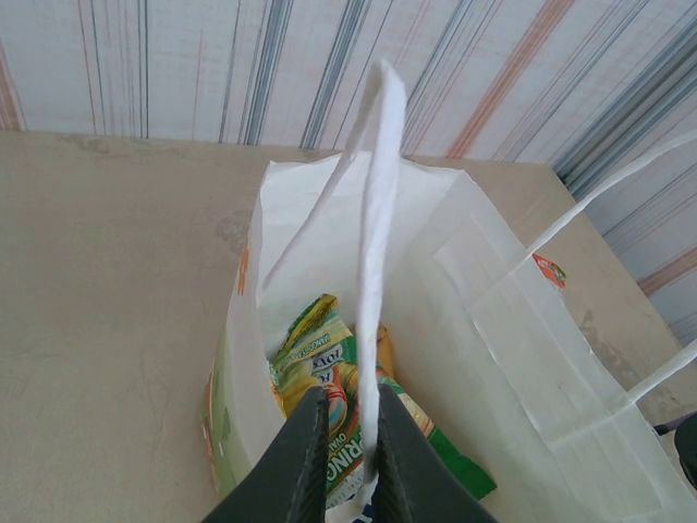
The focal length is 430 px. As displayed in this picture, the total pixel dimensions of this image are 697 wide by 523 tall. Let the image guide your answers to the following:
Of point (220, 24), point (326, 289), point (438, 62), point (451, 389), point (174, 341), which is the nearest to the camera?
point (451, 389)

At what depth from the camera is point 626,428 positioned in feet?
0.57

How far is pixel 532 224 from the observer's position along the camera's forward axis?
690 mm

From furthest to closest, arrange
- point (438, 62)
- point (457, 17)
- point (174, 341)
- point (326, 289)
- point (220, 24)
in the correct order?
1. point (438, 62)
2. point (457, 17)
3. point (220, 24)
4. point (174, 341)
5. point (326, 289)

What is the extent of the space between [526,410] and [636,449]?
0.168 feet

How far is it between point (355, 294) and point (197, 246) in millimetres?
213

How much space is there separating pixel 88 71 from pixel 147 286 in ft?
0.77

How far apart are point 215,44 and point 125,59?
0.09m

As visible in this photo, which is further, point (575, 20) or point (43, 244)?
point (575, 20)

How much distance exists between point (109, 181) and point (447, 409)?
1.366 ft

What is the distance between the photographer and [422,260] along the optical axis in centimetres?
27.5

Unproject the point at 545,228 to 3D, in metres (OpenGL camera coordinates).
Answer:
(0.333, 0.050, -0.699)

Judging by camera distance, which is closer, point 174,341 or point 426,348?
point 426,348

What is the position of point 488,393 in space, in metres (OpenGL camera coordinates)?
(0.081, -0.076, -0.238)

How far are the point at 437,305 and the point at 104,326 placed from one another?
0.955 feet

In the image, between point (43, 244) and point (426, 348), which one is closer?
point (426, 348)

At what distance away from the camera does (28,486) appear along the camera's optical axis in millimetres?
293

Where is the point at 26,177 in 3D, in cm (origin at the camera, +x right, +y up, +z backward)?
(-32.5, 8.4, -43.0)

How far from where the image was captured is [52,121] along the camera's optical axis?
1.524ft

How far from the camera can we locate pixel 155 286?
1.345 feet

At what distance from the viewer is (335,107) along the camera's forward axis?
565mm

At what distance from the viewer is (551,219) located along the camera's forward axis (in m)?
0.72

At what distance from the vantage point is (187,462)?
33.3 centimetres
